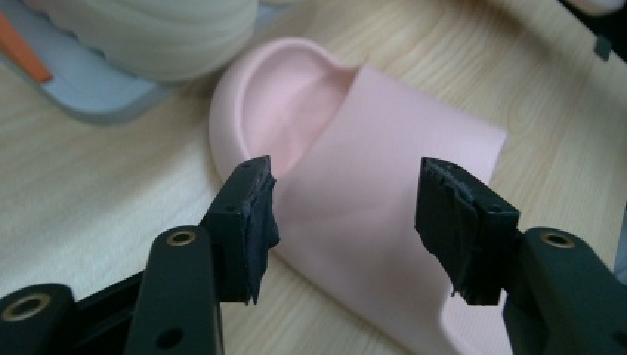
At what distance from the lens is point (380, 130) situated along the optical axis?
5.45 inches

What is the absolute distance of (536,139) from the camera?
0.283 m

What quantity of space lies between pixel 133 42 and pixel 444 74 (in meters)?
0.234

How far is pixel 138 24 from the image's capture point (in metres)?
0.138

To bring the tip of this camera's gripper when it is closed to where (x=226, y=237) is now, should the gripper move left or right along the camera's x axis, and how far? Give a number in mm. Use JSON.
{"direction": "left", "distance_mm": 30}

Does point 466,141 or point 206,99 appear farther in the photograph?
point 206,99

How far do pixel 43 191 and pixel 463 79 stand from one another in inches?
11.94

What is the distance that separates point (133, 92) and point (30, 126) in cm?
4.8

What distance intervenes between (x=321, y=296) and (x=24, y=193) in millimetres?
145

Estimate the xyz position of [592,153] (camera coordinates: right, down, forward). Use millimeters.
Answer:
(268, -24, 307)

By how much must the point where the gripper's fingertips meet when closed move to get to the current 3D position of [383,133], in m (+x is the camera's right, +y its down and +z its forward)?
(0.020, -0.021, 0.026)

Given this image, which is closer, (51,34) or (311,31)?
(51,34)

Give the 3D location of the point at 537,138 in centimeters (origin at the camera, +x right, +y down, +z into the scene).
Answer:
(20.0, -3.5, 28.5)

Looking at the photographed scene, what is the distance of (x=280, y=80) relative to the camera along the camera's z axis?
17.7cm

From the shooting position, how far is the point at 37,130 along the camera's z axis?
0.497 feet

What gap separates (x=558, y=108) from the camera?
316mm

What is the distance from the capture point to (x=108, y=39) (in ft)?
0.486

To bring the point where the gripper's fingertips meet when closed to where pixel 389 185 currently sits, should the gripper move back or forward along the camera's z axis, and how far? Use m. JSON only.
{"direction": "forward", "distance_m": 0.024}

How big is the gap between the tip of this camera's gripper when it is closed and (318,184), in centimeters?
3.2

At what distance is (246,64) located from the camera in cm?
15.7

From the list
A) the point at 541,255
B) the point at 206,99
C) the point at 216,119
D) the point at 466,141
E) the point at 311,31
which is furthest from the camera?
the point at 311,31

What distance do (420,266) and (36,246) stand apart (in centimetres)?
16.2

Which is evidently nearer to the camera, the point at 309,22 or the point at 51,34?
the point at 51,34

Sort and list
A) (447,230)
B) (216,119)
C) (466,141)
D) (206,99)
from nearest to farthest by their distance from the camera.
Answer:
(447,230), (466,141), (216,119), (206,99)

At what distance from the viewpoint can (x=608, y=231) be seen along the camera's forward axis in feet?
0.883

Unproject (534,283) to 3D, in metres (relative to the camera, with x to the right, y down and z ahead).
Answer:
(0.043, 0.021, 0.062)

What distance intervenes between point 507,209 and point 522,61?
334 mm
